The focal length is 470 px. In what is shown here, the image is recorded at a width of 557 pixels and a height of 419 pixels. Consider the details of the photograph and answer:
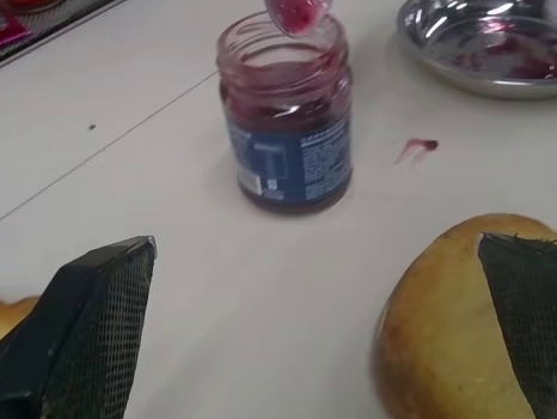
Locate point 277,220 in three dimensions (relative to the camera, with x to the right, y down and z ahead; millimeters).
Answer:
(0, 6, 227)

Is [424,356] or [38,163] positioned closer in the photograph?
[424,356]

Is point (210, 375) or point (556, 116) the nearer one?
point (210, 375)

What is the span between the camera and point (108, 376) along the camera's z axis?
0.243 ft

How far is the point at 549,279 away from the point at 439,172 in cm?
17.0

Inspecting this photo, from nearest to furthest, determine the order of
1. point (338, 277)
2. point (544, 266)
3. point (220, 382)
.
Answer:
point (544, 266)
point (220, 382)
point (338, 277)

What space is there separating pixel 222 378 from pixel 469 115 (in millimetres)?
196

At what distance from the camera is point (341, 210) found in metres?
0.23

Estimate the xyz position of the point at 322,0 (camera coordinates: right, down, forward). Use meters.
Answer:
(0.016, -0.078, 0.175)

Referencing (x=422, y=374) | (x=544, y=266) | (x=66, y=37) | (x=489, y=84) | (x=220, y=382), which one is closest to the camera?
(x=544, y=266)

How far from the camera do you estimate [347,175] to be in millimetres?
227

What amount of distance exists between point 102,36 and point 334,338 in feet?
1.07

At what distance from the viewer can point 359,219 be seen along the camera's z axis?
22.2 cm

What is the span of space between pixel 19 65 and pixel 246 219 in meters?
0.26

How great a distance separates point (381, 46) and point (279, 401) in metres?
0.26

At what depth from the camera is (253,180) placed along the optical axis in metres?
0.21

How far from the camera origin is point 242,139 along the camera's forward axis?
0.641 ft

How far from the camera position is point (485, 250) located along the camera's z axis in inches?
3.86

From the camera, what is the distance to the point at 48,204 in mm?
254

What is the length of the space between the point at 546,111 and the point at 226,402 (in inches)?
9.06

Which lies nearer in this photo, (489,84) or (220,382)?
(220,382)

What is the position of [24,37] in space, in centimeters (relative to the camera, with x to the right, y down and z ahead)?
(-21.1, -14.3, 38.8)

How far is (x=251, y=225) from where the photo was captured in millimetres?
227
